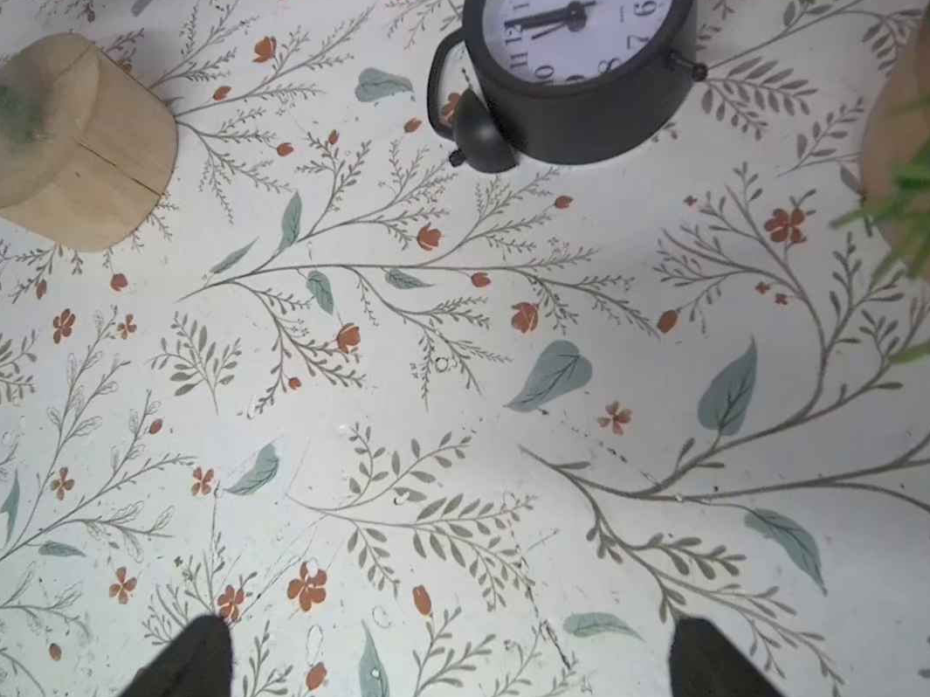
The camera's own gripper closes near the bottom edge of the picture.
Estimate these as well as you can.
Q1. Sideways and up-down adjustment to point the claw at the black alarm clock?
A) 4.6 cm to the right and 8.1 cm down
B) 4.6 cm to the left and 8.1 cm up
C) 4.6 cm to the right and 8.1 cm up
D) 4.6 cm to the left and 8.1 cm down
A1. C

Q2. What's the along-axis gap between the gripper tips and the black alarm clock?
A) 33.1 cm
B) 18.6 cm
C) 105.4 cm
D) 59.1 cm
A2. B

